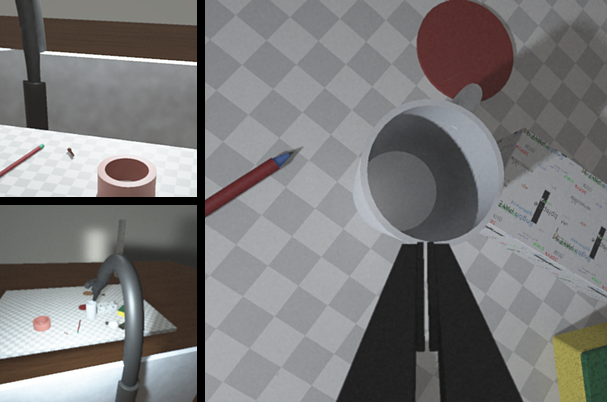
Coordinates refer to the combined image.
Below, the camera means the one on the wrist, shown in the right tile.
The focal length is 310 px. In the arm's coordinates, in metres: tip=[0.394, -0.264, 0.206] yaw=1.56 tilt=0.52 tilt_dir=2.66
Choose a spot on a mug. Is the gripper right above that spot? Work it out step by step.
Mug: pixel (430, 171)
Spot straight below the gripper: (378, 236)
Error right in the image ≈ 0.042 m
Error up in the image ≈ 0.051 m
Image right, in the arm's axes = (cos(yaw), sin(yaw)) = (cos(1.56), sin(1.56)) = (0.011, 1.000)
Image up, in the arm's axes = (-sin(yaw), cos(yaw)) = (-1.000, 0.011)
Move = error right × image right + error up × image up = 0.042 × (0.011, 1.000) + 0.051 × (-1.000, 0.011) = (-0.051, 0.043) m
Goal = tip + move = (0.394, -0.264) + (-0.051, 0.043) = (0.343, -0.221) m
Distance to move = √((-0.051)² + 0.043²) = 0.067 m
Lined up (within 0.02 m)? 0.067 ≥ 0.02, so no
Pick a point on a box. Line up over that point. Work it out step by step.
Box: pixel (574, 223)
Spot straight below the gripper: (378, 236)
Error right in the image ≈ 0.139 m
Error up in the image ≈ 0.009 m
Image right, in the arm's axes = (cos(yaw), sin(yaw)) = (cos(1.56), sin(1.56)) = (0.011, 1.000)
Image up, in the arm's axes = (-sin(yaw), cos(yaw)) = (-1.000, 0.011)
Move = error right × image right + error up × image up = 0.139 × (0.011, 1.000) + 0.009 × (-1.000, 0.011) = (-0.007, 0.139) m
Goal = tip + move = (0.394, -0.264) + (-0.007, 0.139) = (0.387, -0.125) m
Distance to move = √((-0.007)² + 0.139²) = 0.139 m
Lined up already (within 0.02 m)? 0.139 ≥ 0.02, so no
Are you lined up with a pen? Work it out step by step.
Pen: pixel (221, 198)
Spot straight below the gripper: (378, 236)
Error right in the image ≈ -0.105 m
Error up in the image ≈ 0.029 m
Image right, in the arm's axes = (cos(yaw), sin(yaw)) = (cos(1.56), sin(1.56)) = (0.011, 1.000)
Image up, in the arm's axes = (-sin(yaw), cos(yaw)) = (-1.000, 0.011)
Move = error right × image right + error up × image up = -0.105 × (0.011, 1.000) + 0.029 × (-1.000, 0.011) = (-0.030, -0.105) m
Goal = tip + move = (0.394, -0.264) + (-0.030, -0.105) = (0.364, -0.369) m
Distance to move = √((-0.030)² + (-0.105)²) = 0.109 m
Lined up (within 0.02 m)? 0.109 ≥ 0.02, so no
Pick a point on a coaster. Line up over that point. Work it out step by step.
Coaster: pixel (464, 49)
Spot straight below the gripper: (378, 236)
Error right in the image ≈ 0.073 m
Error up in the image ≈ 0.159 m
Image right, in the arm's axes = (cos(yaw), sin(yaw)) = (cos(1.56), sin(1.56)) = (0.011, 1.000)
Image up, in the arm's axes = (-sin(yaw), cos(yaw)) = (-1.000, 0.011)
Move = error right × image right + error up × image up = 0.073 × (0.011, 1.000) + 0.159 × (-1.000, 0.011) = (-0.158, 0.075) m
Goal = tip + move = (0.394, -0.264) + (-0.158, 0.075) = (0.236, -0.189) m
Distance to move = √((-0.158)² + 0.075²) = 0.175 m
Lined up already (within 0.02 m)? 0.175 ≥ 0.02, so no
